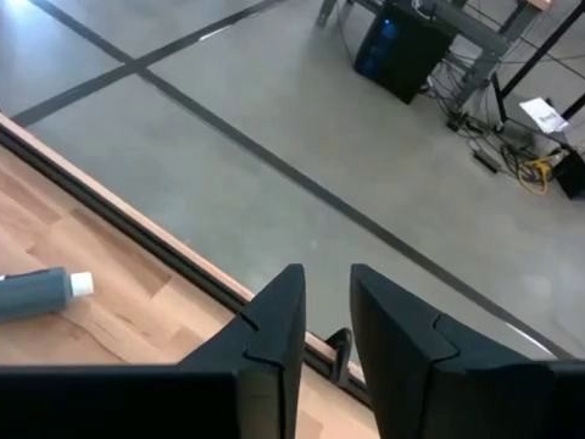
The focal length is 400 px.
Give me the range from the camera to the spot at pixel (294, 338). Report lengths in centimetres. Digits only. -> 7.3
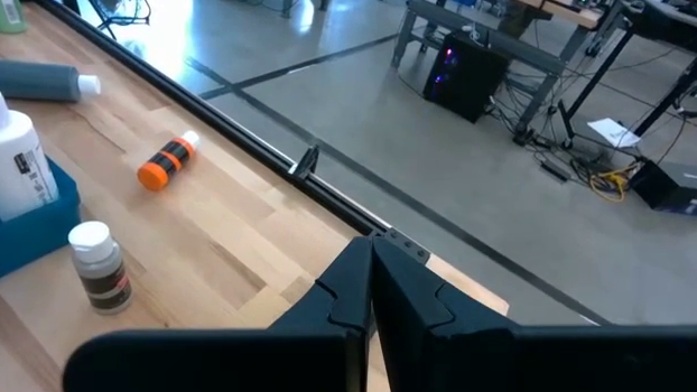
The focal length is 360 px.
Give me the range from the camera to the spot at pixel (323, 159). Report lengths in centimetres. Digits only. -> 201.0
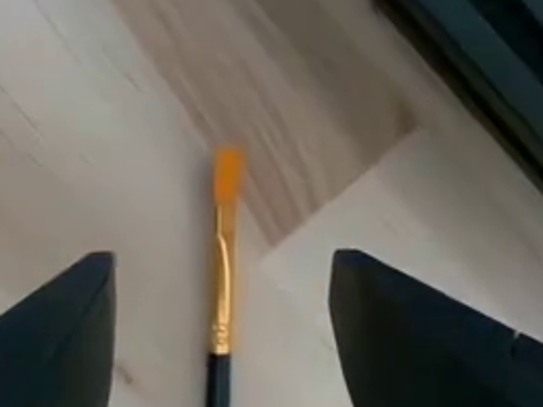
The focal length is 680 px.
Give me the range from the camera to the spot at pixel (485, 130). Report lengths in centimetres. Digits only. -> 14.2
